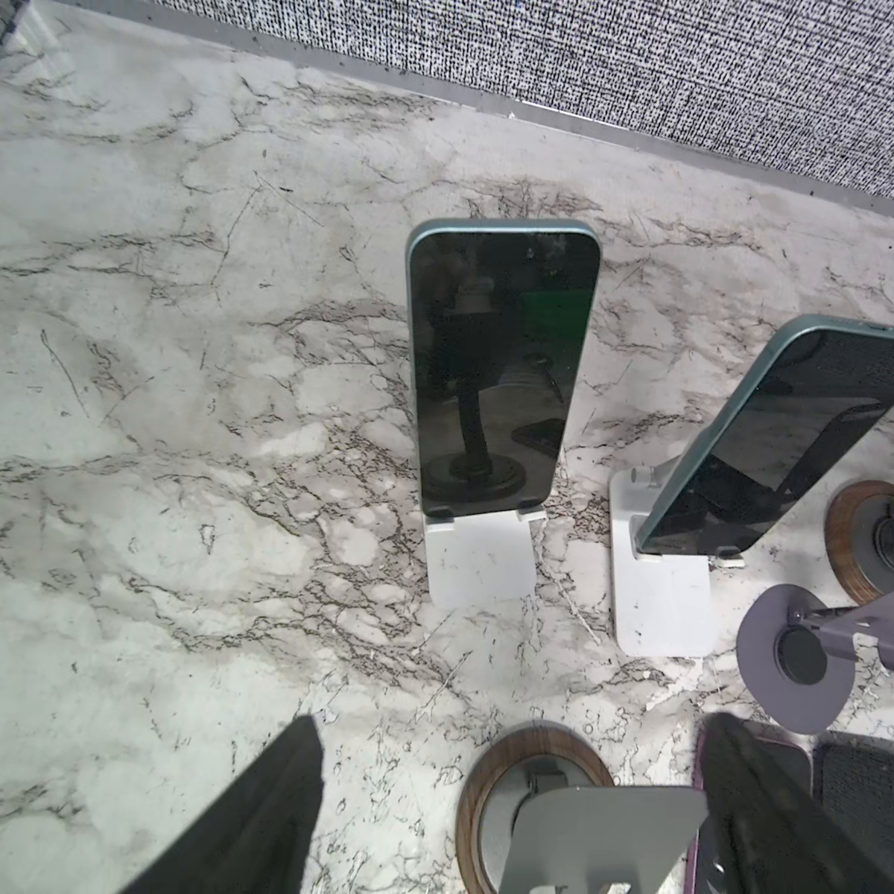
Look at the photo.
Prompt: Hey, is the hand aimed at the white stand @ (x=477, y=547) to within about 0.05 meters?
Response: No.

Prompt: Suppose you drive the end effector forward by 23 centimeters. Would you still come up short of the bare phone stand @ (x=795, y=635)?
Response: No.

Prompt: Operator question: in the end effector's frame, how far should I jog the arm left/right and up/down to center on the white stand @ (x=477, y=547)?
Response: It's 17 millimeters left and 97 millimeters down.

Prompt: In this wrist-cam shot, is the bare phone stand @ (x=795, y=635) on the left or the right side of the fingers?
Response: Right!

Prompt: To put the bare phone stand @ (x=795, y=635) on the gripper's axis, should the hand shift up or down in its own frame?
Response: Move the gripper down.

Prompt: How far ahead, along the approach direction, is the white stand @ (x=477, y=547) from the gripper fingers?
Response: Still 186 millimeters.

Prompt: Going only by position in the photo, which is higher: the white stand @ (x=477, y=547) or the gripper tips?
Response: The white stand @ (x=477, y=547) is higher in the photo.

